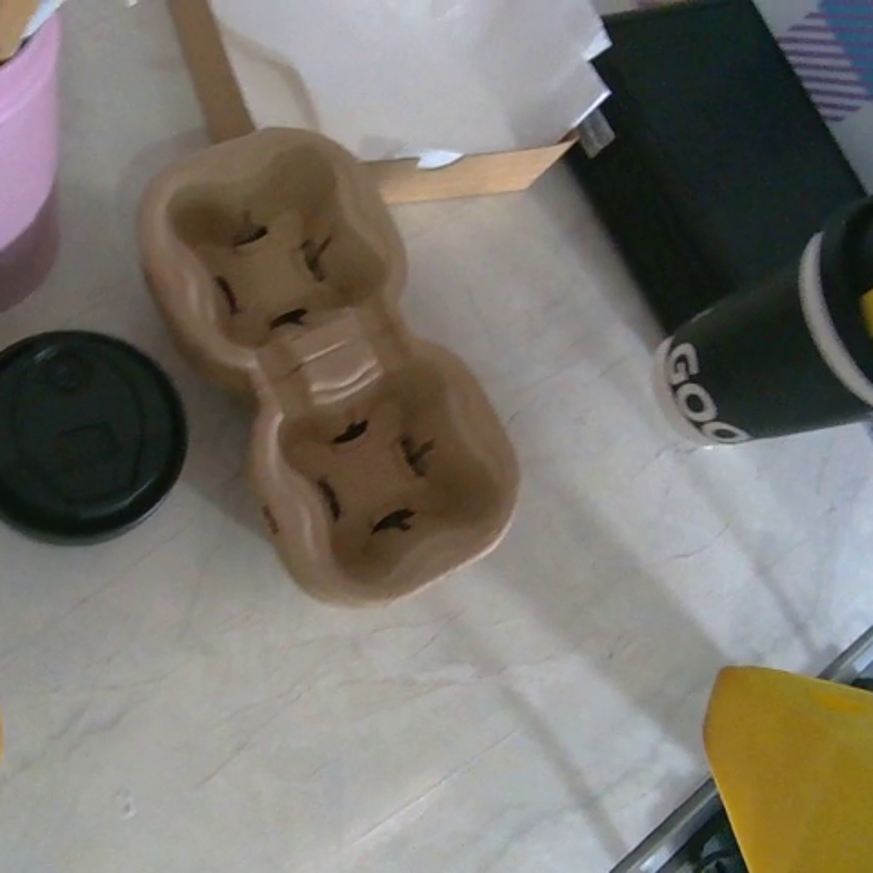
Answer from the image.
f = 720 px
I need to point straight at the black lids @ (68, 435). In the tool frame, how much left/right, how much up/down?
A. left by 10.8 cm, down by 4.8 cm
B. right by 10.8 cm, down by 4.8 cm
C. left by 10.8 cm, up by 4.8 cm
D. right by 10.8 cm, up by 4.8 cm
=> A.
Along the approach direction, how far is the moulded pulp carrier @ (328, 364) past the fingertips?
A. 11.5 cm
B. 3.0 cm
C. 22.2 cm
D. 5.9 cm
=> C.
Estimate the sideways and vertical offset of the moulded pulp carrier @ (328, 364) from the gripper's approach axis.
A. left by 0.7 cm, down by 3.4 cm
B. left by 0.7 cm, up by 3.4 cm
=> A.
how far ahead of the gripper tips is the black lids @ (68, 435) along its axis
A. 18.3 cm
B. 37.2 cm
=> A.
